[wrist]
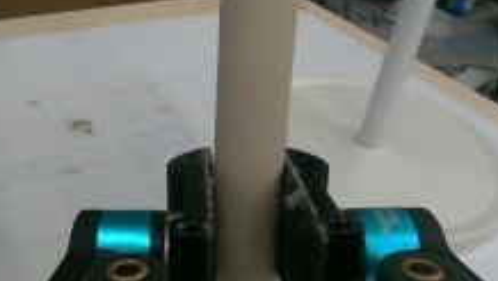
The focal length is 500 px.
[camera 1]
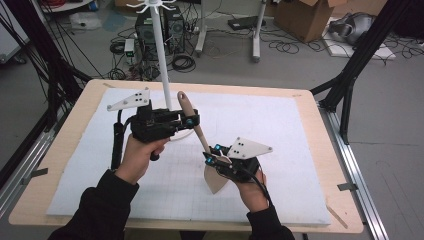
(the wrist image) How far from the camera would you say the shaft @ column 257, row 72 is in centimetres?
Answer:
9.0 cm
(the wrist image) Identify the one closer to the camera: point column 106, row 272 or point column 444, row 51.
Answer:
point column 106, row 272
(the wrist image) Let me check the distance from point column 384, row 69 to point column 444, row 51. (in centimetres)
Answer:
224.2 cm
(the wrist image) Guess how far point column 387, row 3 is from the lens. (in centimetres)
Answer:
286.3 cm
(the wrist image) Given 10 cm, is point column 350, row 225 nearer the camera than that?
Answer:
yes
